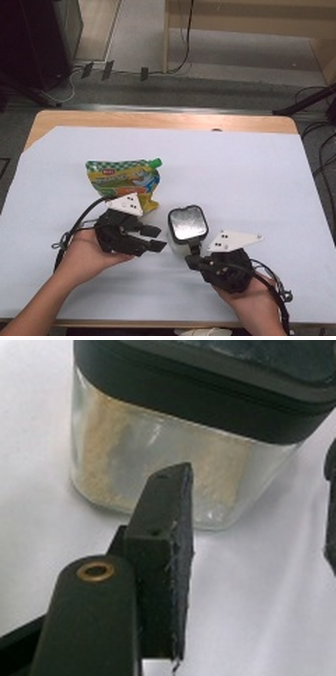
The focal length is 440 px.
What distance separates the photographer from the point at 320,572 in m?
0.18

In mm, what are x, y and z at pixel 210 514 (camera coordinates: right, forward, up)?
(16, 166, -2)

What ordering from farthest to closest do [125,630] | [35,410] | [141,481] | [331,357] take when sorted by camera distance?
[35,410] → [141,481] → [331,357] → [125,630]

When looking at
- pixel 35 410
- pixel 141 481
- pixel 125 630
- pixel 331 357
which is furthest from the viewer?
pixel 35 410

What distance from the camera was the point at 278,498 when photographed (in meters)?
0.20

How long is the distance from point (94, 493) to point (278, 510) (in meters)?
0.08

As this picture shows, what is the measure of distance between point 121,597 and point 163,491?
3.1 centimetres

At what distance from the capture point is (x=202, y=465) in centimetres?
13.8

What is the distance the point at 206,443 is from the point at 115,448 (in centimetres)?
2.9

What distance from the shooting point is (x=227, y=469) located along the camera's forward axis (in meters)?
0.14

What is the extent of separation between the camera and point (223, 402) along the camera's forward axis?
11.1 cm

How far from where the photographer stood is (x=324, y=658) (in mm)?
167

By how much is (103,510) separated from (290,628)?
0.283 feet

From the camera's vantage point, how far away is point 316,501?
19.9 centimetres

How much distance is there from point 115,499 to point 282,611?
0.256ft

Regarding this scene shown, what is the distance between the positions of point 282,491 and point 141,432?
0.09 meters

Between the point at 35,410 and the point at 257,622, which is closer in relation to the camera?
the point at 257,622

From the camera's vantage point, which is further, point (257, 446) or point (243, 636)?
point (243, 636)

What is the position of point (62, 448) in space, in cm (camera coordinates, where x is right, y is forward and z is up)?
(-4.2, 18.5, 2.4)

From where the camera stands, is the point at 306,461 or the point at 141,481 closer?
the point at 141,481

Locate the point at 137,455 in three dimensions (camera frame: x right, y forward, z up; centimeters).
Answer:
(-0.9, 13.9, 1.6)

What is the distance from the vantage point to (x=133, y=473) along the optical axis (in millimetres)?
148

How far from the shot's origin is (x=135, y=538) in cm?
7.7
